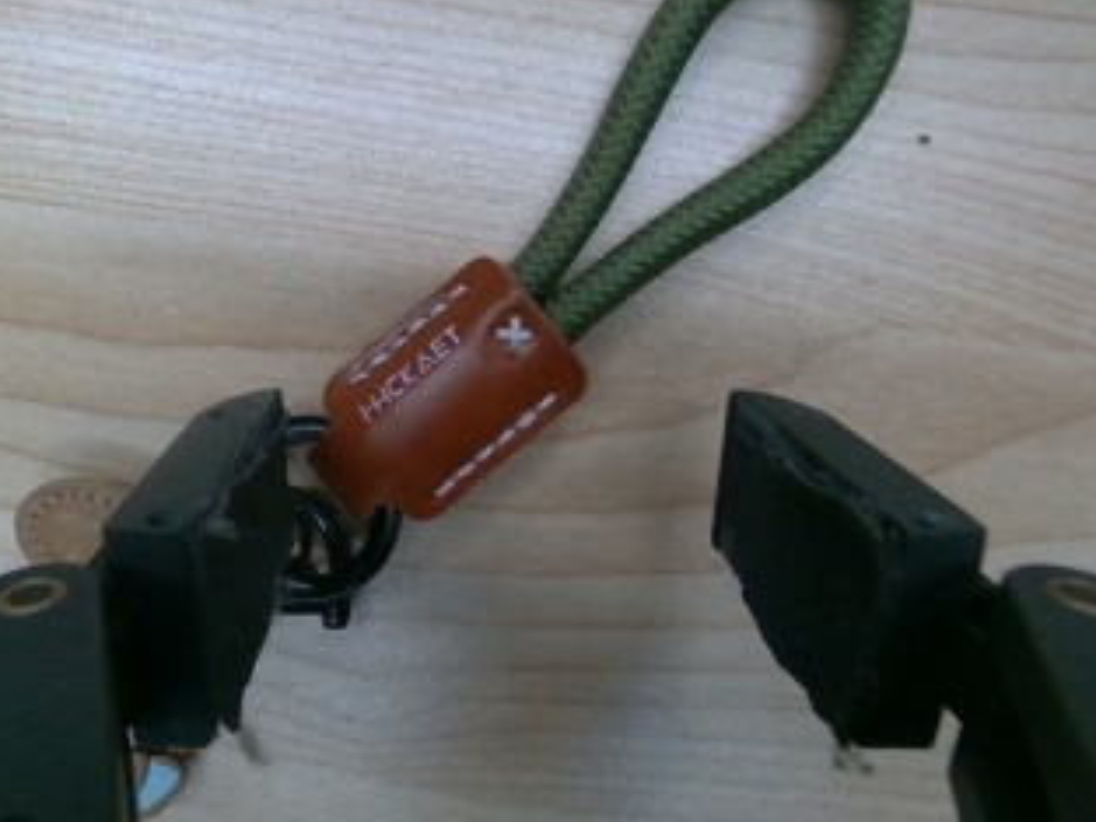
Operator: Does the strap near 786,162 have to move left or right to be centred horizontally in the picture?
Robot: left
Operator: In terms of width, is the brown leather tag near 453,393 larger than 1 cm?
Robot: yes
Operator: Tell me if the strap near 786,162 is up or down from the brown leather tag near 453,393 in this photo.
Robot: up
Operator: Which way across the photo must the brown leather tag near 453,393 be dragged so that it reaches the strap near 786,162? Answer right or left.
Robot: right
